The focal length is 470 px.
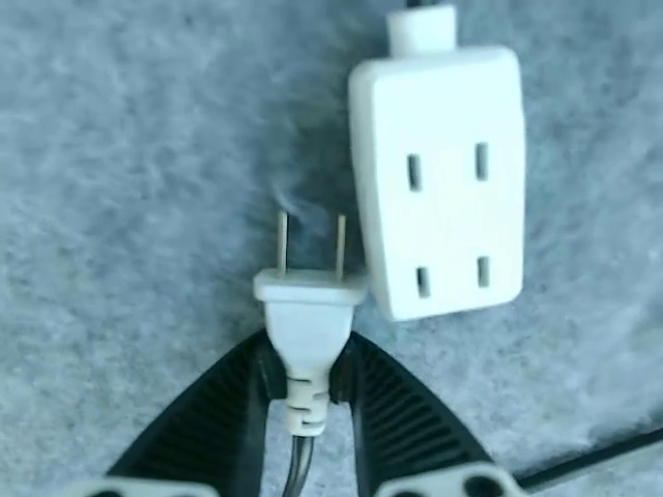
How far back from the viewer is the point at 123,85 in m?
0.089

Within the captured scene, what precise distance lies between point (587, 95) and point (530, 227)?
28 mm

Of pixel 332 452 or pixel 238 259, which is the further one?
pixel 332 452

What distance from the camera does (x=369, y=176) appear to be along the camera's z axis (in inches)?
3.22

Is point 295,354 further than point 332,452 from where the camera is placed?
No

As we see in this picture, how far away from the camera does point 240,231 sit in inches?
4.00

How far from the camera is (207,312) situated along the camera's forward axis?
11.0 centimetres

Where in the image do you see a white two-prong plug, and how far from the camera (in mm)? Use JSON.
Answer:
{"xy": [308, 311], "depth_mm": 99}

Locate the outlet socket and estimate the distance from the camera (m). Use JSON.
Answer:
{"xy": [441, 181], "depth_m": 0.081}

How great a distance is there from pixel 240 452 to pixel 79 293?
2.13 inches

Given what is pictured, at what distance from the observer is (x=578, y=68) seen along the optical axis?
9.0 cm

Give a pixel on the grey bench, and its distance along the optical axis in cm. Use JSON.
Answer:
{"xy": [125, 154], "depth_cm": 9.4}

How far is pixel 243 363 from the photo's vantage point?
10.3 cm

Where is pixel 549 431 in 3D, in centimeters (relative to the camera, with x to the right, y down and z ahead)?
(5.6, 4.9, 12.7)

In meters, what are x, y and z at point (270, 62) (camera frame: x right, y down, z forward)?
(-0.013, -0.035, 0.088)

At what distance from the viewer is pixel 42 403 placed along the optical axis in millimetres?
120

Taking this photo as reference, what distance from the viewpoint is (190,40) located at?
0.283 feet

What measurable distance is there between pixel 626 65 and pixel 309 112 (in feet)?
0.203

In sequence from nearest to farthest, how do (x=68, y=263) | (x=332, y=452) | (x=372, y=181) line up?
(x=372, y=181)
(x=68, y=263)
(x=332, y=452)

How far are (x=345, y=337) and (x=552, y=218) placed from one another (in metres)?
0.052
